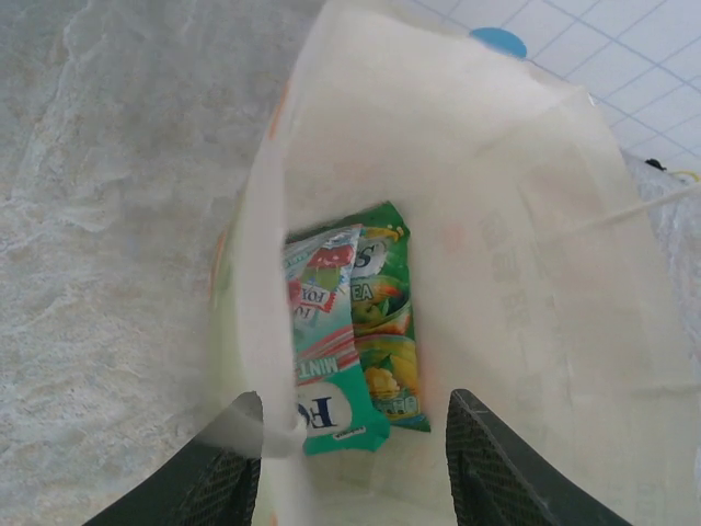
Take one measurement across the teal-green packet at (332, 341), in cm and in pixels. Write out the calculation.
True size ~ 14.6 cm
Endpoints: (317, 236), (348, 448)
Apparent size = sqrt((348 - 317)**2 + (448 - 236)**2) = 214 px
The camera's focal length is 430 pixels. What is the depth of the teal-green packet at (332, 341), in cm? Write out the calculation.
Distance = focal length * true size / apparent size = 430 * 14.6 / 214 = 29.3 cm
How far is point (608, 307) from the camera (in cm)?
19.2
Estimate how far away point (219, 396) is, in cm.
33.8
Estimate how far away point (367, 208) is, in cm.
31.1
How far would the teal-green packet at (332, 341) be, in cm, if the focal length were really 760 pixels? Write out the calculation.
Distance = focal length * true size / apparent size = 760 * 14.6 / 214 = 51.9 cm
